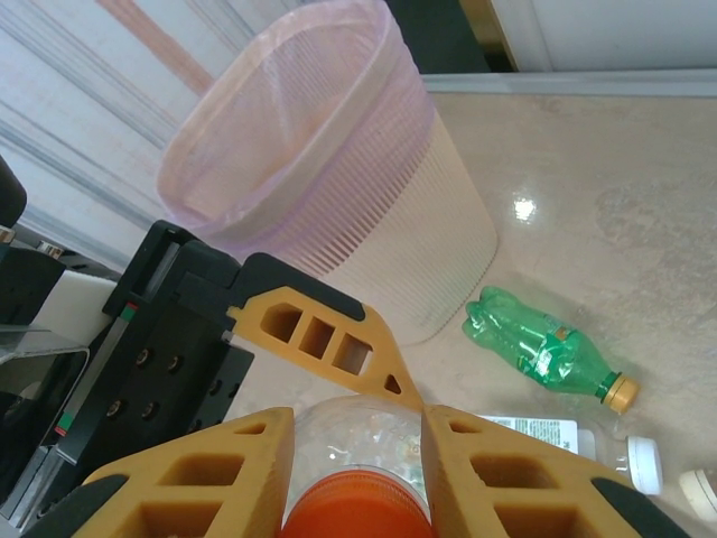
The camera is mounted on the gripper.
1. Any idea how wide the green bottle is?
0.057 metres.
2. How much distance separates the camera from the orange cap at pixel column 352, row 503?
0.077 metres.
